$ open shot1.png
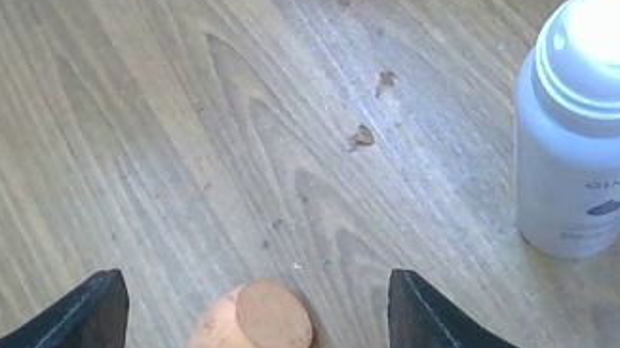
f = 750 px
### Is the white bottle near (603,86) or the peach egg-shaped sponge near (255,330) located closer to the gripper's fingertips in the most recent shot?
white bottle

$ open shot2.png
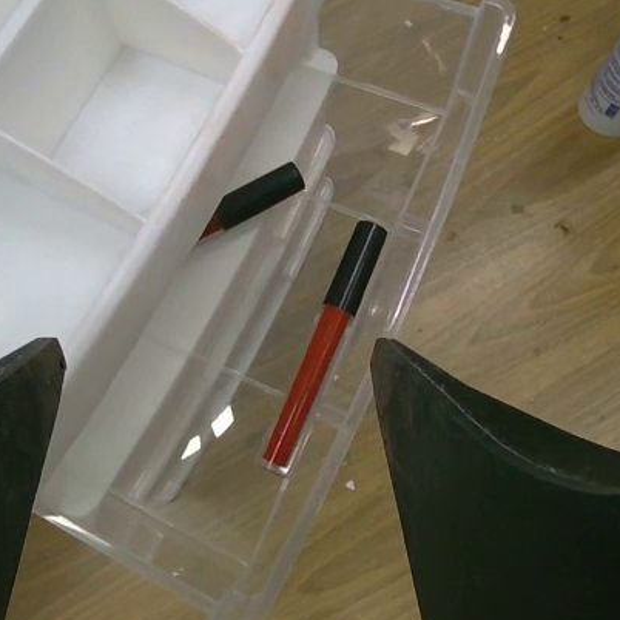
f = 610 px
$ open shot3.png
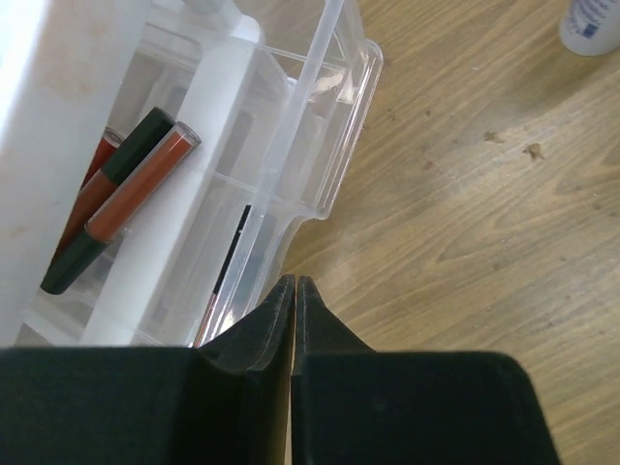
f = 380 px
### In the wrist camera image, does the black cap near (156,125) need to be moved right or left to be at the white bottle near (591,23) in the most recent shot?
right

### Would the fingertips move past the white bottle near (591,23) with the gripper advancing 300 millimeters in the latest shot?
Yes.

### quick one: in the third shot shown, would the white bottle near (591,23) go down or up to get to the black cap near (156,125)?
down

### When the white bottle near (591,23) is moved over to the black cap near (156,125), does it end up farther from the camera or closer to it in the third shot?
closer

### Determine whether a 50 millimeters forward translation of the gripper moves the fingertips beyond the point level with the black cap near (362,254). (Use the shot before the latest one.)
No.

